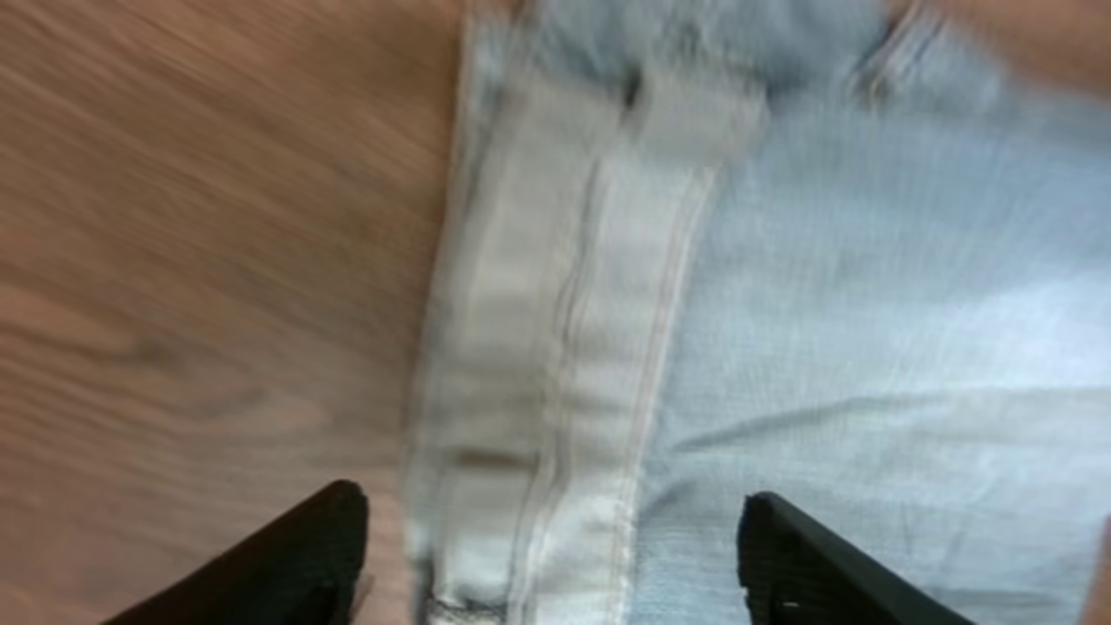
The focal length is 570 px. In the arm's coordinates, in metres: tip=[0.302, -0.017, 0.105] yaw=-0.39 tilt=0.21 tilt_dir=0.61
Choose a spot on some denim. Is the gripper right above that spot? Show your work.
Denim: pixel (773, 287)
Where the gripper would land: (519, 319)
Offset right in the picture ≈ 0.091 m
Offset up in the picture ≈ 0.013 m
Picture right, in the arm's axes = (cos(yaw), sin(yaw)) = (cos(-0.39), sin(-0.39)) = (0.925, -0.380)
Picture up, in the arm's axes = (-sin(yaw), cos(yaw)) = (0.380, 0.925)
Move = offset right × picture right + offset up × picture up = 0.091 × (0.925, -0.380) + 0.013 × (0.380, 0.925) = (0.089, -0.023) m
Goal = tip + move = (0.302, -0.017) + (0.089, -0.023) = (0.391, -0.040) m
Distance to move = √(0.089² + (-0.023)²) = 0.092 m
Lined up (within 0.02 m)? 0.092 ≥ 0.02, so no
